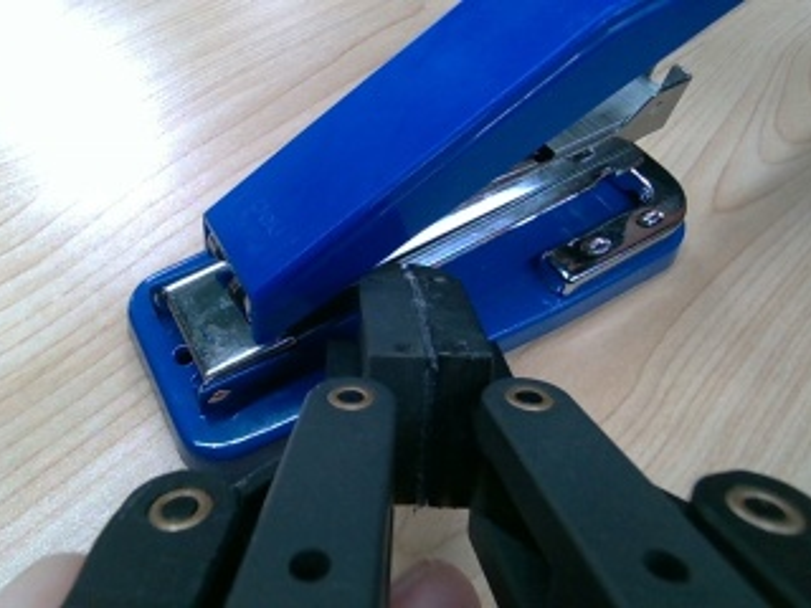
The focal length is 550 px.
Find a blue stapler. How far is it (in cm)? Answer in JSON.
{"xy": [470, 171], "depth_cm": 8.2}
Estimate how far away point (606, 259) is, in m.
0.122
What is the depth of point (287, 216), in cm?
8.6
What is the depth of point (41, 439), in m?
0.111
